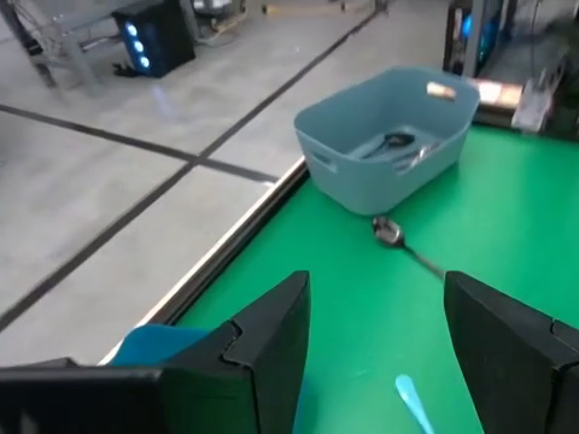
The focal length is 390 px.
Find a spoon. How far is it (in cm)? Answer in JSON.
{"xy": [387, 229], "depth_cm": 53.6}
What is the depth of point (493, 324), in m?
0.078
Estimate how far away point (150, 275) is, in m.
1.606
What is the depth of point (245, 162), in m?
2.115
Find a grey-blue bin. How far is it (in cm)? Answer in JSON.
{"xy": [384, 106], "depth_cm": 70.0}
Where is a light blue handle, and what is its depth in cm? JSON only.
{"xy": [405, 387], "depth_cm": 39.4}
